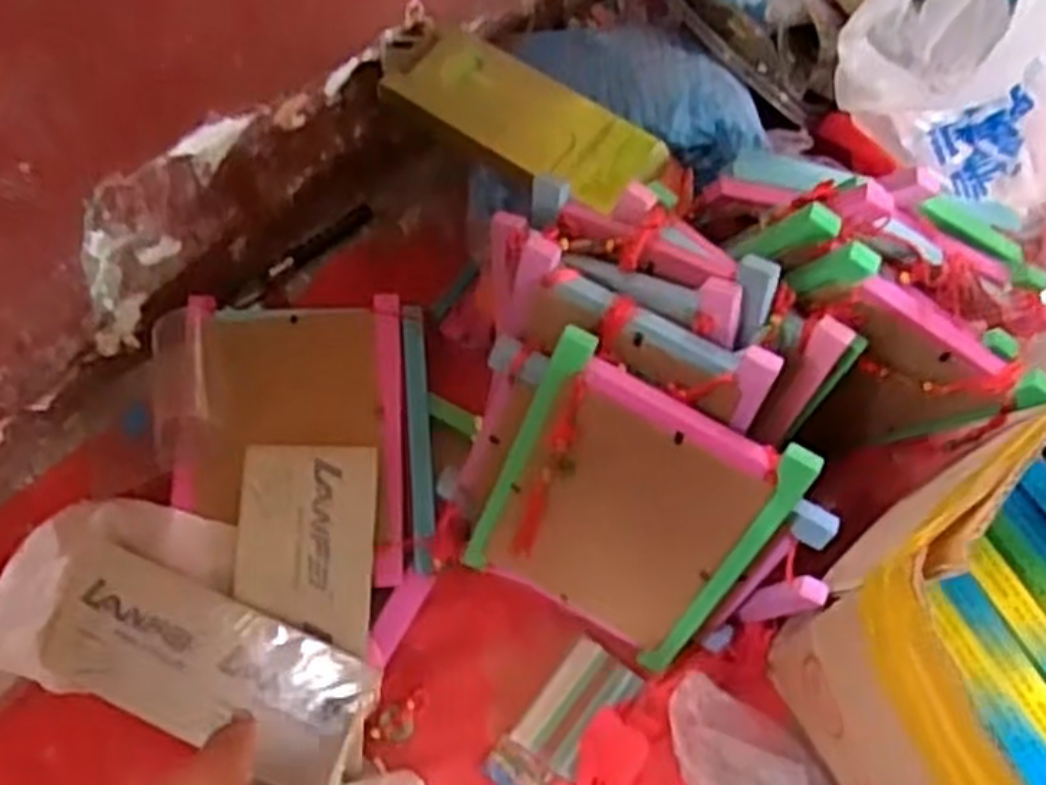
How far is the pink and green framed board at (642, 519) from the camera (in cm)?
61.5
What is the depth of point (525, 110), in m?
0.708
